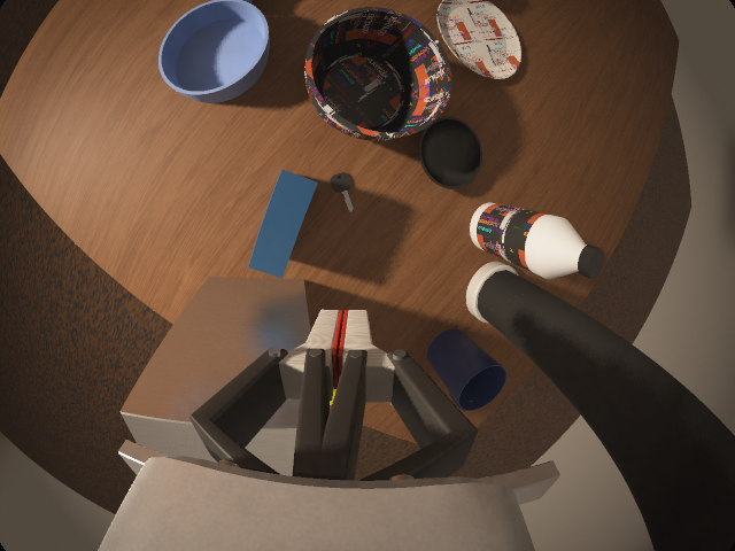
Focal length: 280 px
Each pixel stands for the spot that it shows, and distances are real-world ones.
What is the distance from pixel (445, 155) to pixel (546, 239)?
15 cm
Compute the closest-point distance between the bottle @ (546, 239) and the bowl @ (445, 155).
4 cm
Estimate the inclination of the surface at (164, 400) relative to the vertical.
0°
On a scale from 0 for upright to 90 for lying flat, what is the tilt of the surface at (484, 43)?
90°
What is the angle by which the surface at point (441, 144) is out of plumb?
90°
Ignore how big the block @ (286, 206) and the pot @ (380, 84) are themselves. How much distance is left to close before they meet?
5 cm
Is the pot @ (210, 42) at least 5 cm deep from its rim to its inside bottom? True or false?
False
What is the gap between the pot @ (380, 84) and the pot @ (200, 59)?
4 cm
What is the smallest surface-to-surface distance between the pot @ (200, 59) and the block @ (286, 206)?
10 cm
